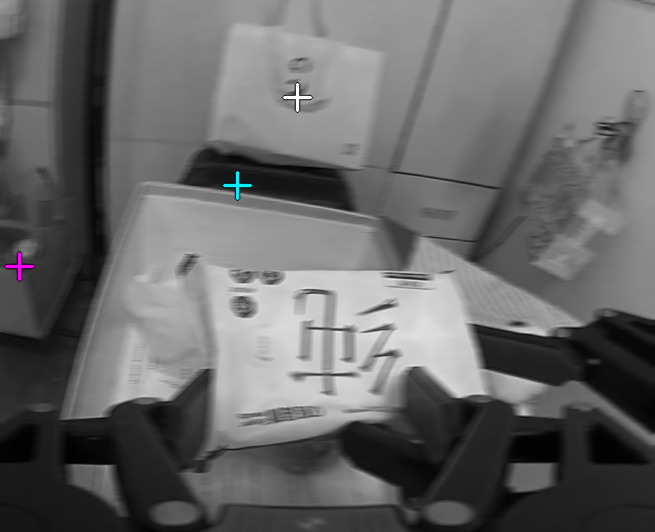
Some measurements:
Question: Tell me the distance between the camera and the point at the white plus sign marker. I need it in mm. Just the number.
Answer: 872

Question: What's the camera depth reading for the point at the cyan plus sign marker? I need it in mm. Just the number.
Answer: 891

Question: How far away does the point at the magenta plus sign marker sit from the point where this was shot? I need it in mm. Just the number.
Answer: 821

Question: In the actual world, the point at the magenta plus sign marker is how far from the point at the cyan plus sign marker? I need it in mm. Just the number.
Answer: 496

